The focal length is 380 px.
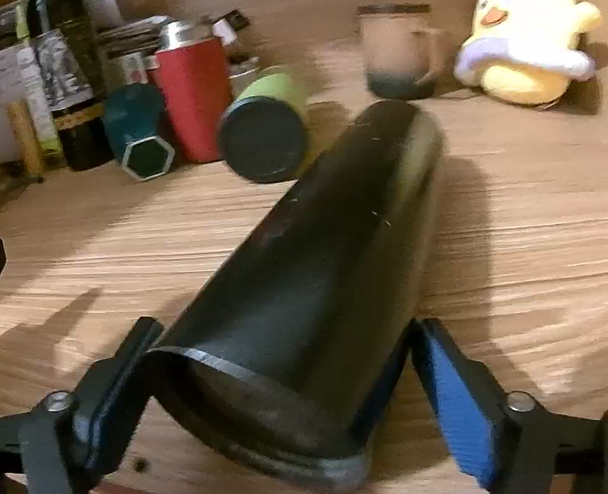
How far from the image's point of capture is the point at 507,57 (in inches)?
12.17

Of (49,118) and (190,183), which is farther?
(49,118)

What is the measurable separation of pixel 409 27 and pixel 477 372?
39.2 centimetres

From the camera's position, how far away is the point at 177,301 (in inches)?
7.11

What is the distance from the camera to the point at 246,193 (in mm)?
271

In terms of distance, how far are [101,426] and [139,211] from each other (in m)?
0.228

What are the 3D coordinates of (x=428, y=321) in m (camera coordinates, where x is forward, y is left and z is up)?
(0.111, -0.038, -0.023)

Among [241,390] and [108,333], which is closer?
[241,390]

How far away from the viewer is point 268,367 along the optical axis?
7.8 cm

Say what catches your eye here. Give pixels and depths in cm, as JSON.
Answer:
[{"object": "green tumbler", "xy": [266, 124], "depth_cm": 25.2}, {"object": "counter", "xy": [573, 248], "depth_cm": 17.1}, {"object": "red flask", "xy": [192, 97], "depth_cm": 29.1}, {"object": "teal cup", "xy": [139, 134], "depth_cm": 28.9}, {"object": "black cup", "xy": [313, 286], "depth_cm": 9.7}]

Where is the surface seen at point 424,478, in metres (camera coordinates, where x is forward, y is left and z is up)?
(0.097, -0.037, -0.071)

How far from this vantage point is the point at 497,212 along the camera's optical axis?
21.0 cm

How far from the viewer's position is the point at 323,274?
10.0 centimetres

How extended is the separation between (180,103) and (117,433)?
28.5 cm

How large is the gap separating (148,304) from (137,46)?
334 mm

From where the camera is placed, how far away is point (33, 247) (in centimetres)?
24.3

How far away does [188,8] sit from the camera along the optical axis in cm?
43.3

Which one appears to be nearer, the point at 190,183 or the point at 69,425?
the point at 69,425
